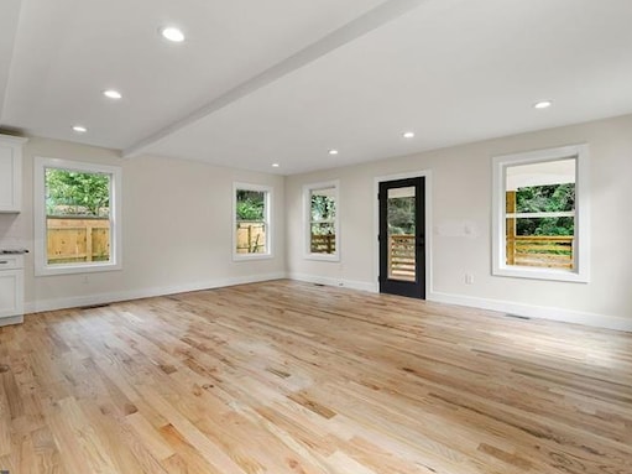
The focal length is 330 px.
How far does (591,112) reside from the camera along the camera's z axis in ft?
11.4

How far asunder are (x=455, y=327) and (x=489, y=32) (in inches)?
116

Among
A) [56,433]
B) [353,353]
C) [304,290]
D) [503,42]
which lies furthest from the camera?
[304,290]

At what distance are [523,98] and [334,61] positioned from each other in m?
2.02

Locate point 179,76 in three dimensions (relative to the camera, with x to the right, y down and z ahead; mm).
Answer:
(-1144, -1364, 2837)

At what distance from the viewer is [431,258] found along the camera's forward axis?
204 inches

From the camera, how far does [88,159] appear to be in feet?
16.9

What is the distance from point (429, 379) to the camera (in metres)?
2.47

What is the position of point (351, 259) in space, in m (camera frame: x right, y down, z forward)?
(0.71, 0.42, 6.40)

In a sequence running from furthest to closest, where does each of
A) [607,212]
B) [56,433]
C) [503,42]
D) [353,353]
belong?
[607,212], [353,353], [503,42], [56,433]

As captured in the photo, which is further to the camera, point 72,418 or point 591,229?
point 591,229

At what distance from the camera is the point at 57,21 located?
6.98ft

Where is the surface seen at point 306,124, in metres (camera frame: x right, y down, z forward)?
(-0.11, -1.36, 3.97)

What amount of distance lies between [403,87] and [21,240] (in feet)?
17.1

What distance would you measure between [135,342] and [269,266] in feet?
13.7

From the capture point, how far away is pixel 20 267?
4.18 metres

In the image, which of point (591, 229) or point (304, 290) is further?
point (304, 290)

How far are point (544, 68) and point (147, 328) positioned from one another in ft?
15.1

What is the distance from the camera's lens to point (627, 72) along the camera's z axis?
2.60 meters

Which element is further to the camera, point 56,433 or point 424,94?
point 424,94

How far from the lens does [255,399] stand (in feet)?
7.32

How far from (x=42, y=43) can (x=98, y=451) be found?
2643 millimetres

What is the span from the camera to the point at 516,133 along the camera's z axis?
13.9 feet
